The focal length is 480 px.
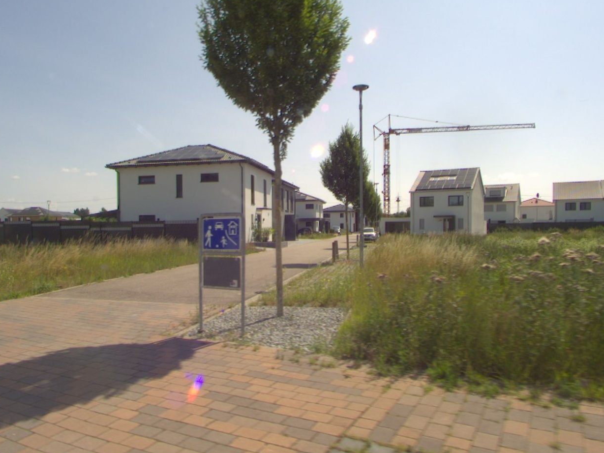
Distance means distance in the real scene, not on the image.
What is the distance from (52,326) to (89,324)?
1.77 ft

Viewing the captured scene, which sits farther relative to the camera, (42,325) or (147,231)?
(147,231)

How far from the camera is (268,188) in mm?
43023

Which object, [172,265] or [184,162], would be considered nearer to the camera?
[172,265]

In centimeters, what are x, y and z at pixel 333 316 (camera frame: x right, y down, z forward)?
(51, 142, 804)

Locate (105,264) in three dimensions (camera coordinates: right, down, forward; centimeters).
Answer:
(-549, 102, 1297)

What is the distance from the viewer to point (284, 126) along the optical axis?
7.59m

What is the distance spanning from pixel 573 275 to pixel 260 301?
5.65 metres

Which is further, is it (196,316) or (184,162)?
(184,162)

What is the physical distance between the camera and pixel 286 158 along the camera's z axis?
738 centimetres

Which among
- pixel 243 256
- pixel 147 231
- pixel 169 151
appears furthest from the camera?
pixel 169 151

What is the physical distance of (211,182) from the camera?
36262 millimetres

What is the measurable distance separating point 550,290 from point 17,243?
124 ft

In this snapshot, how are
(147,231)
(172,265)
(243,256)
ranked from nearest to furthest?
(243,256), (172,265), (147,231)

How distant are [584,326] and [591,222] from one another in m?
92.0

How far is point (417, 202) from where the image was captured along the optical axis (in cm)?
6659

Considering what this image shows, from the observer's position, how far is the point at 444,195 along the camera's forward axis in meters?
65.1

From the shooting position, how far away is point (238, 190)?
35.9 m

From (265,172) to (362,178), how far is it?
20947mm

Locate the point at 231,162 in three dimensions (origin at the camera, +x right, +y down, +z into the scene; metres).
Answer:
(-5.24, -4.56, 35.51)

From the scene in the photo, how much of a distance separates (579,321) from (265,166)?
37.4 m

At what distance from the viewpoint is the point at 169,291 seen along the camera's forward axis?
11.2 m

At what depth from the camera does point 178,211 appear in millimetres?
36701
